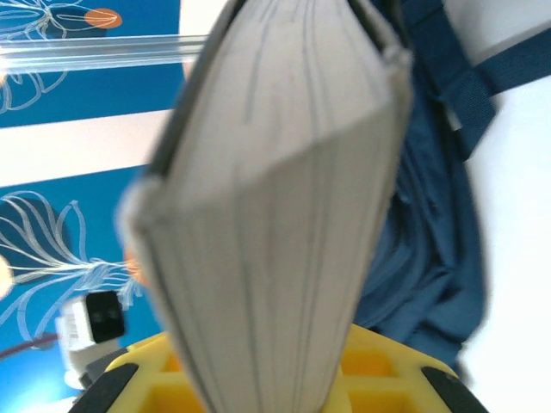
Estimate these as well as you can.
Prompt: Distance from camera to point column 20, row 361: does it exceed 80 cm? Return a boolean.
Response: false

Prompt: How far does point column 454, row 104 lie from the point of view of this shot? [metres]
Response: about 0.230 m

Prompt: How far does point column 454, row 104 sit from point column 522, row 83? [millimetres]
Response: about 39 mm

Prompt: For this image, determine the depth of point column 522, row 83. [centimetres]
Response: about 20.1 cm

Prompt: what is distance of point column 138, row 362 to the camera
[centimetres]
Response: about 6.4 cm

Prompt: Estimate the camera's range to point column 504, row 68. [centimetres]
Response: about 20.7 cm

